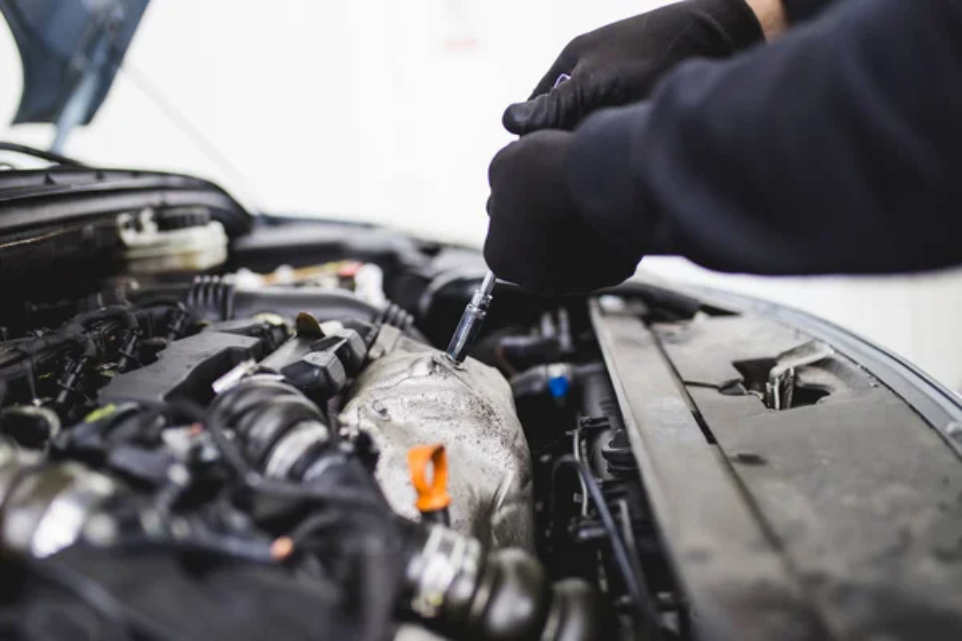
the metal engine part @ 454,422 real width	11.8 cm
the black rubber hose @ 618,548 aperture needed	0.9 cm
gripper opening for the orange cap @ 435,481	2.2 cm
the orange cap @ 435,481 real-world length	3.9 cm
